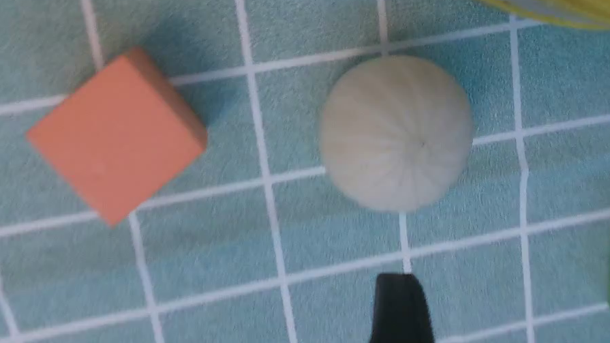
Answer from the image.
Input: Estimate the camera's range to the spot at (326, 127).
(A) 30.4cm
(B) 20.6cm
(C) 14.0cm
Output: B
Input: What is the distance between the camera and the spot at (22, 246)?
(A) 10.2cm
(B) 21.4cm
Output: B
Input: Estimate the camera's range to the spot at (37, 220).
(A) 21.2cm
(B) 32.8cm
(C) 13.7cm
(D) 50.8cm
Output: A
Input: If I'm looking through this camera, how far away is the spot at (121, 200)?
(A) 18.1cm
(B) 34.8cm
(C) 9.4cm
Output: A
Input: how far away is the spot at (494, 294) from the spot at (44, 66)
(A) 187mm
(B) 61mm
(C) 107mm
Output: A
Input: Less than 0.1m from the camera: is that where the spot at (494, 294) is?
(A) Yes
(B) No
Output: B
